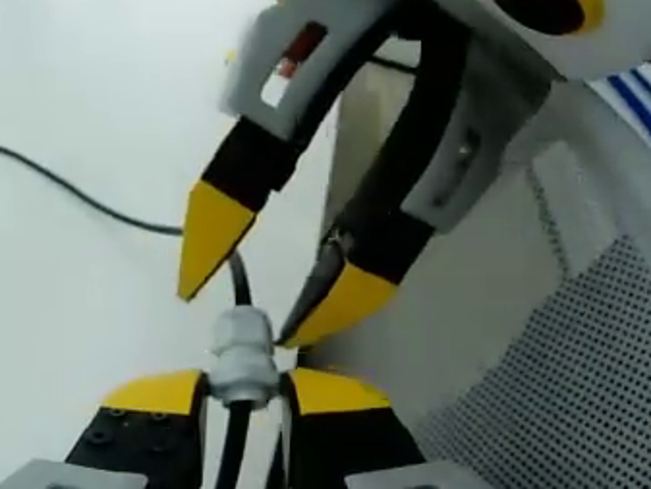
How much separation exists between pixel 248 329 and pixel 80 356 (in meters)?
0.191

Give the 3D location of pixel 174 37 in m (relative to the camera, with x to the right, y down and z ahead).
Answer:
(-0.219, -0.310, 0.527)

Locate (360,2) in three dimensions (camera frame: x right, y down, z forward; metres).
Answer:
(0.012, -0.062, 0.095)

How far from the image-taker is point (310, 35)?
101 millimetres

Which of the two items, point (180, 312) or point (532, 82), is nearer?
point (532, 82)

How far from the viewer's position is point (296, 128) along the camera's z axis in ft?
0.360

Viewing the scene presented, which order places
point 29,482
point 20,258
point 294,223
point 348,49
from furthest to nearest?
point 294,223, point 20,258, point 348,49, point 29,482

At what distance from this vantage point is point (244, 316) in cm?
12.1

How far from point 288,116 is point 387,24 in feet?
0.129

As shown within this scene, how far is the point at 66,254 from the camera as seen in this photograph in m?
0.276

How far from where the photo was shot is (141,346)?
0.256 metres

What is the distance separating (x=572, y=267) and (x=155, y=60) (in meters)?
0.528

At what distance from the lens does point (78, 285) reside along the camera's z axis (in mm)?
266

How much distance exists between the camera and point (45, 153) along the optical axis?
32.7cm

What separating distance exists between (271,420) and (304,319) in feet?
0.494

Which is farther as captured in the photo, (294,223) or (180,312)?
(294,223)

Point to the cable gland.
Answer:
[240,350]

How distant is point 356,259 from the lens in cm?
12.5
